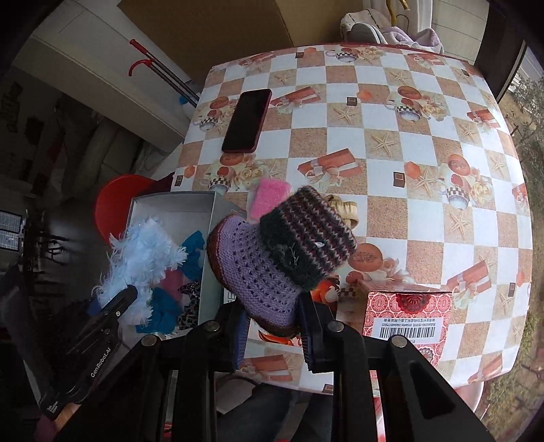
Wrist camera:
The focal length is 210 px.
Input: How much distance lies between the red carton at x=406, y=313 and the knitted purple bootie at x=272, y=265, point to point?
Output: Just about 11.6 cm.
Input: Along the optical axis, what's the offset from the knitted purple bootie at x=272, y=265 to the red carton at x=406, y=313?
Output: Around 3.3 cm deeper.
Input: So which is further, the box at x=170, y=207 or the checkered table at x=425, y=143?
Output: Looks like the box.
